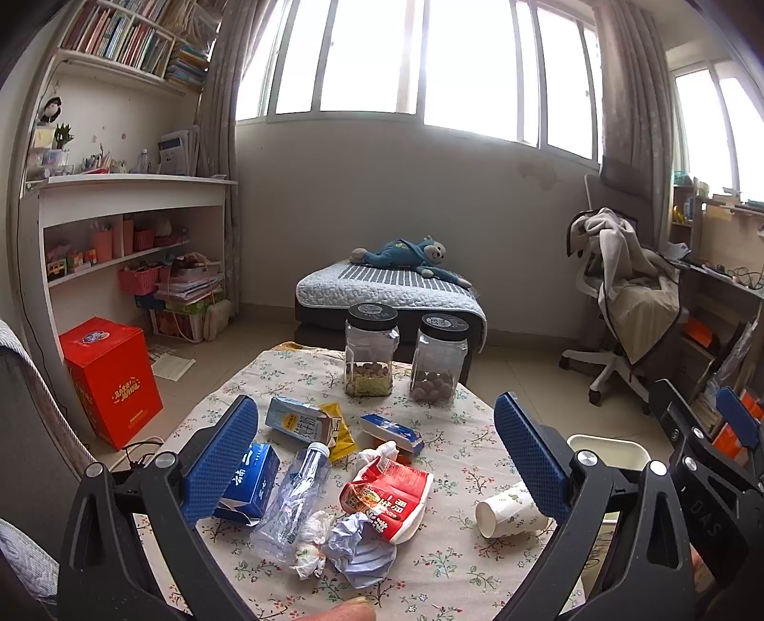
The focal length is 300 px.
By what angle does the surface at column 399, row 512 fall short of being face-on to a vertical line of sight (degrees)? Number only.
32
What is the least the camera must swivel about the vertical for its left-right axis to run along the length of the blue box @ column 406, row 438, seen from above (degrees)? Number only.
32
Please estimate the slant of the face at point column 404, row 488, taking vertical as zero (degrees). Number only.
83
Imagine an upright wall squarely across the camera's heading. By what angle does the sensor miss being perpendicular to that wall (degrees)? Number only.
71
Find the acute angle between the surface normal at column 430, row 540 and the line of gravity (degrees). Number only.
0
